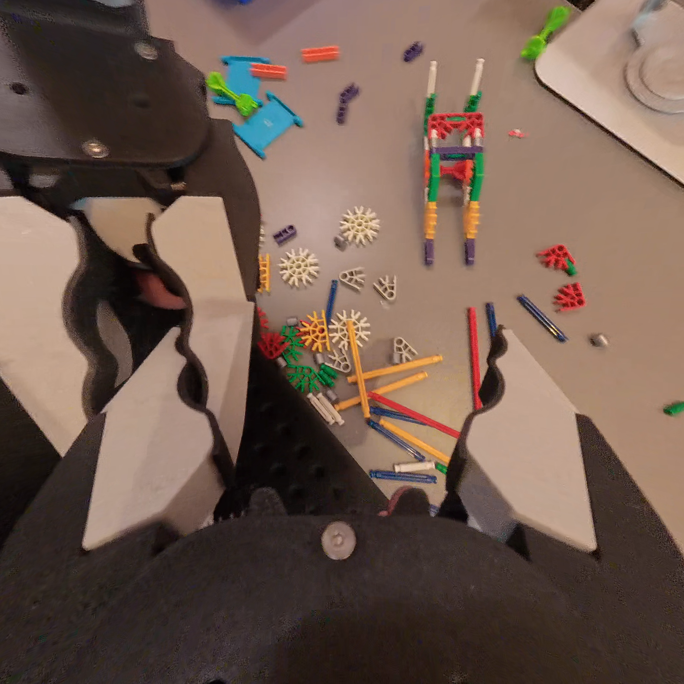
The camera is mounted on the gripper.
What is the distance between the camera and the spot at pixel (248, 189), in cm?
about 11.1 cm
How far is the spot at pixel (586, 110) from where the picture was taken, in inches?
about 11.4 in
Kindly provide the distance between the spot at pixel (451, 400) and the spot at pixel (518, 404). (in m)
about 0.181 m
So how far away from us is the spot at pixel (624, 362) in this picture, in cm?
about 25.2 cm
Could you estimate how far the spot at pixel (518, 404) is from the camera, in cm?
about 8.2 cm
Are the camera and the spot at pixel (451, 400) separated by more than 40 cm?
no
